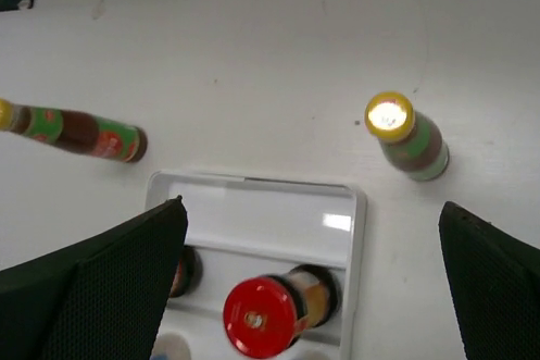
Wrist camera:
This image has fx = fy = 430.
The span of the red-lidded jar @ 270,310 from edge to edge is 2.3 inches.
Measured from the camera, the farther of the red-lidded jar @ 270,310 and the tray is the tray.
